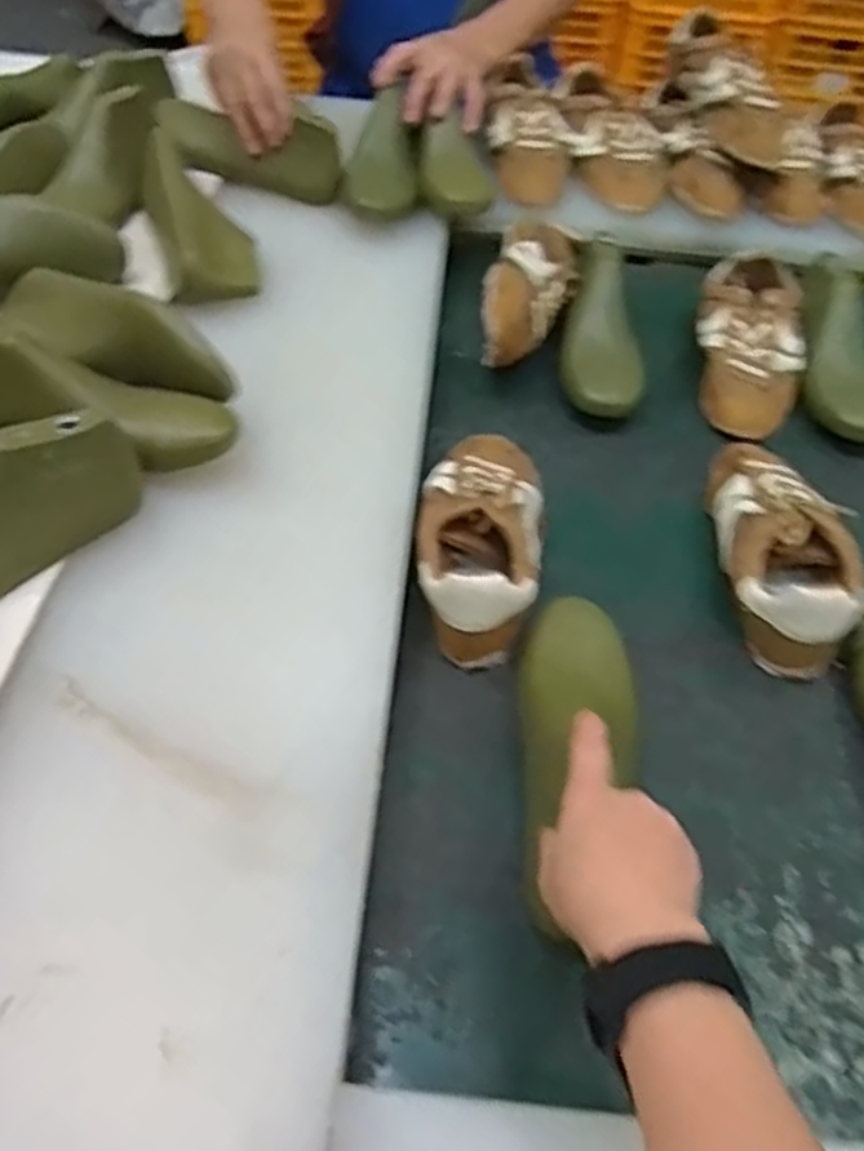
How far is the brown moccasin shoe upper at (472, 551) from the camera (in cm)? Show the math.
Opposite edges: (483, 433), (473, 669)
Physical span ≈ 17.3 cm
Span in pixels = √((483 - 473)² + (669 - 433)²) = 236 px
Focal length ≈ 950 px
Depth = focal length · physical span / span in pixels = 950 · 17.3 / 236 = 69.6 cm
